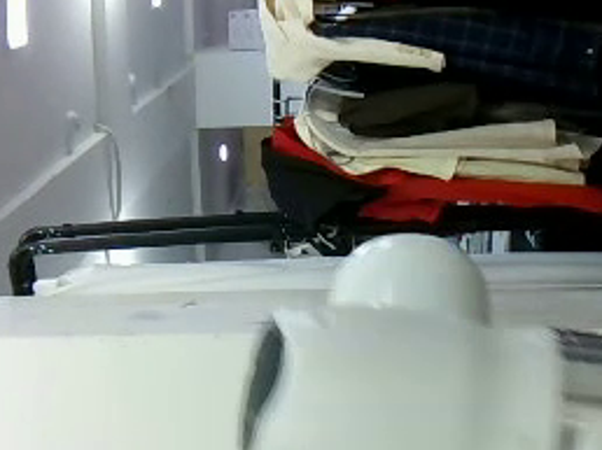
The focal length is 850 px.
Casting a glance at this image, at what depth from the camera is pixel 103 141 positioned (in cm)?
414.8

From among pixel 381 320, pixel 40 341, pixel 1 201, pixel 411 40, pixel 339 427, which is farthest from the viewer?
pixel 1 201

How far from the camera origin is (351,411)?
1.074 ft

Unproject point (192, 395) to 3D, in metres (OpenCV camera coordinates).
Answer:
(-0.253, 0.383, 1.909)

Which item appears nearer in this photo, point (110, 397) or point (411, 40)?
point (411, 40)

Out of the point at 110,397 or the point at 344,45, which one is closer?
the point at 344,45

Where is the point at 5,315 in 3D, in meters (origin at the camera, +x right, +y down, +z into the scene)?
(-0.754, 0.210, 2.069)

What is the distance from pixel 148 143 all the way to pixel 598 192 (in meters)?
3.421

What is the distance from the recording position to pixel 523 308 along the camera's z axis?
192.1cm

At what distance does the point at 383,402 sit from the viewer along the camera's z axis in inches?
12.88

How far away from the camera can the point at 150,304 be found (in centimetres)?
208.3

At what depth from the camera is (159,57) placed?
5.239m

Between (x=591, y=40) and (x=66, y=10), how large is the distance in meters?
2.618

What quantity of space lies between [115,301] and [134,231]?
0.182 metres

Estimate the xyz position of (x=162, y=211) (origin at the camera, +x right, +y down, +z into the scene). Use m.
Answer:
(-0.865, -0.100, 5.259)

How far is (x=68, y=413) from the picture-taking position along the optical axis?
77.50 inches

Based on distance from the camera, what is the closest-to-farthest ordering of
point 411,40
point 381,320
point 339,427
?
point 339,427 < point 381,320 < point 411,40

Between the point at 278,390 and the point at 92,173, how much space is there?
3.794m

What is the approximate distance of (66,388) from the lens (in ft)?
6.381

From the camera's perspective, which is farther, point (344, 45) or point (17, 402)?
point (17, 402)

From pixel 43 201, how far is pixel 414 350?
3.199 metres

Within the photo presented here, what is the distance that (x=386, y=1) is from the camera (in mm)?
1784

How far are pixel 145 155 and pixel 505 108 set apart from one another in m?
3.372
